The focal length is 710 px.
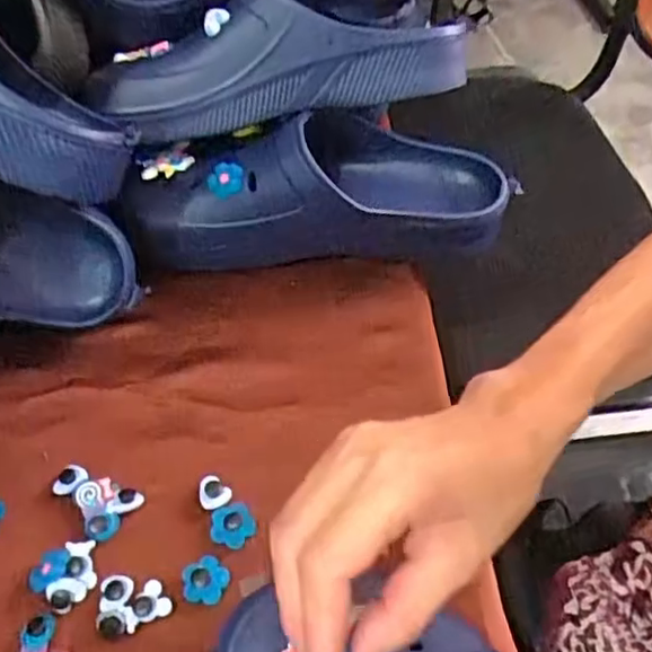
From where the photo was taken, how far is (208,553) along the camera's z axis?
39.3 cm

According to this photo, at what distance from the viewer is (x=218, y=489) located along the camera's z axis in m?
0.413

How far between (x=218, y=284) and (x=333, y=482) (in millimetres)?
272

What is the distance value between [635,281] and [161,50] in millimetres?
327

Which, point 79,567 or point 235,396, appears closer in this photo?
point 79,567

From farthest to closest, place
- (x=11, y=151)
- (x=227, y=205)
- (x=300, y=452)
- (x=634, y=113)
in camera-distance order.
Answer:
(x=634, y=113) → (x=227, y=205) → (x=300, y=452) → (x=11, y=151)

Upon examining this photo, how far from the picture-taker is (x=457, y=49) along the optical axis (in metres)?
0.484

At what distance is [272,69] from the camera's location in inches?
18.46

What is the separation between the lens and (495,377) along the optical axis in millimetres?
325

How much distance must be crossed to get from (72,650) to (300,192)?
301 mm

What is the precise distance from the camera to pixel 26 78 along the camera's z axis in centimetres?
43.4

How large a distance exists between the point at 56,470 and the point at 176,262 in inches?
6.42

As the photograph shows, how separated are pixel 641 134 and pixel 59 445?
155.6cm

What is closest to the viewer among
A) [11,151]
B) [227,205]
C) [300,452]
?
[11,151]

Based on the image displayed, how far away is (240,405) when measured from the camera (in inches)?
17.85

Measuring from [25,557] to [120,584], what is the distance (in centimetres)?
5.9

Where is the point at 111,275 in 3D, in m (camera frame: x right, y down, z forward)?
(-0.144, -0.034, 0.476)

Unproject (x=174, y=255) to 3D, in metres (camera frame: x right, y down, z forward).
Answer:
(-0.107, -0.050, 0.501)

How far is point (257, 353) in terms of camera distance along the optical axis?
0.475 meters

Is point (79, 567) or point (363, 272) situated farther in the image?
point (363, 272)

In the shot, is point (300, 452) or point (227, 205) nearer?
point (300, 452)

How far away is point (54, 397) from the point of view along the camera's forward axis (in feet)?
1.517

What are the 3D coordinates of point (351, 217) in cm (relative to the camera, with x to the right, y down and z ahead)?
(1.7, -7.3, 48.4)
